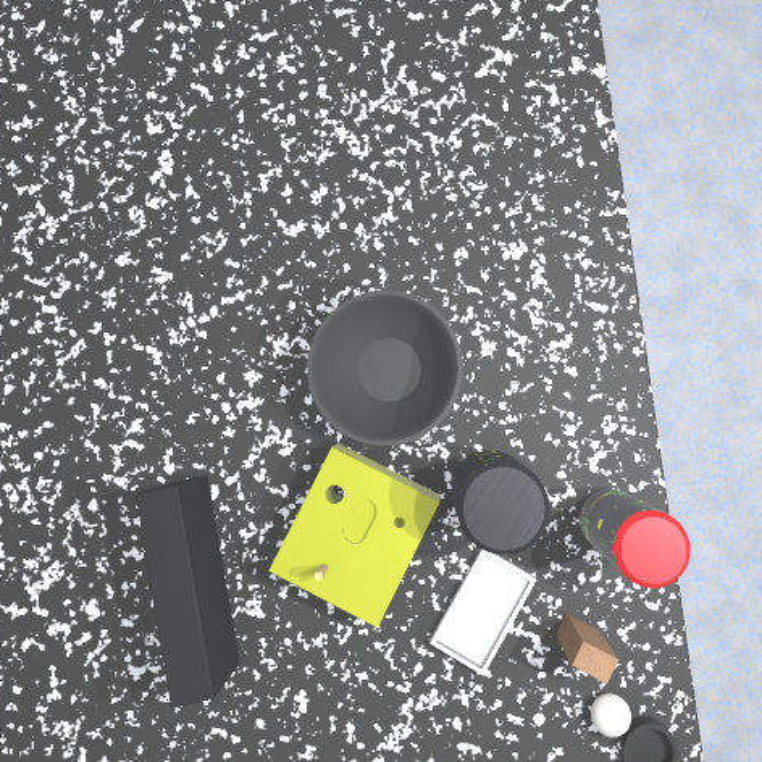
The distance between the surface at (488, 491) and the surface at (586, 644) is 14.9 centimetres.
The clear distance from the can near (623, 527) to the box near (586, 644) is 6.1 centimetres.
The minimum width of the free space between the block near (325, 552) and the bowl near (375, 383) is 1.6 centimetres.
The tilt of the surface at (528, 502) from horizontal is 0 deg.
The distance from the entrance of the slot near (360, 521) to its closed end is 0.3 centimetres.
